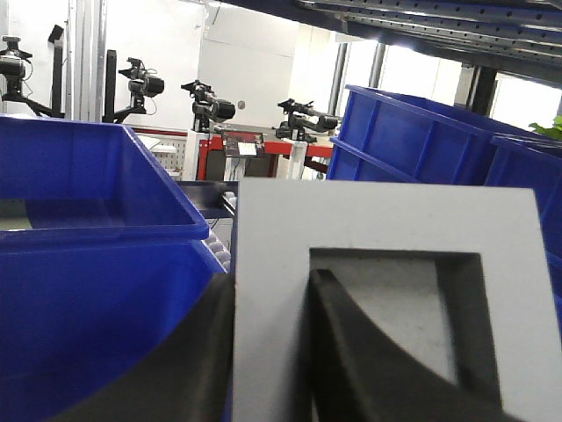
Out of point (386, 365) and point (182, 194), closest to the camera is point (386, 365).
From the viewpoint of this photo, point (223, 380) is 97mm away.
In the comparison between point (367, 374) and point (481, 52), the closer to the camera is point (367, 374).
